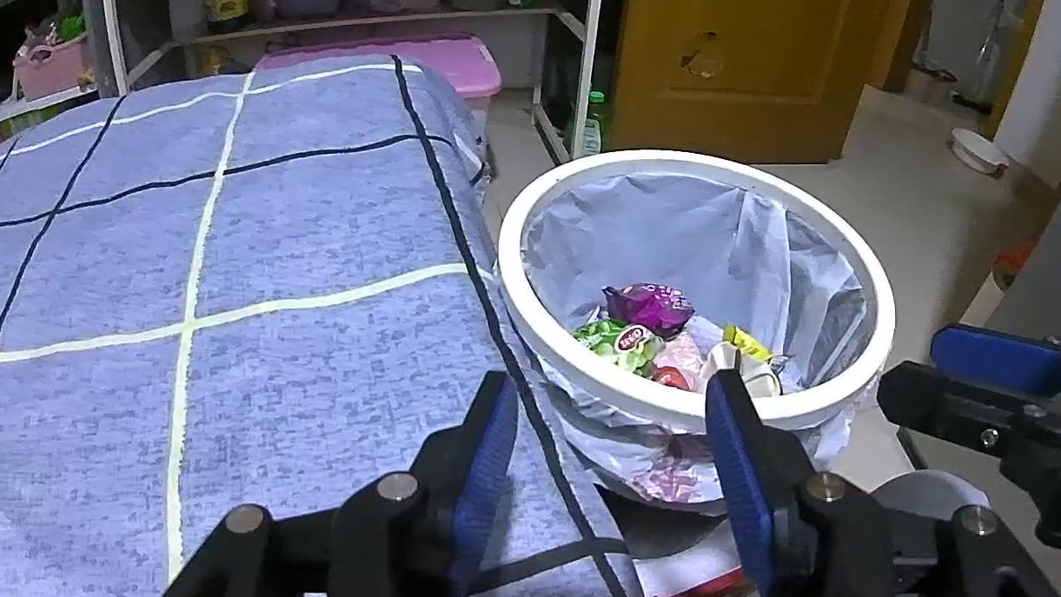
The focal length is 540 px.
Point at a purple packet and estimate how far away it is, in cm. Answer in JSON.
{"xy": [647, 302], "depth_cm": 36.7}
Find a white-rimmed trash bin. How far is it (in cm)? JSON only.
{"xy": [860, 275], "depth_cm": 32.6}
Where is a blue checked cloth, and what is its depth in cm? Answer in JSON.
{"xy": [208, 275], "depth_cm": 23.4}
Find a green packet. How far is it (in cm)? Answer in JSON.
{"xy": [617, 340], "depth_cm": 30.9}
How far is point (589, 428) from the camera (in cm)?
24.9
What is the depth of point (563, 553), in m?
0.165
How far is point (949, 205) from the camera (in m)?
1.592
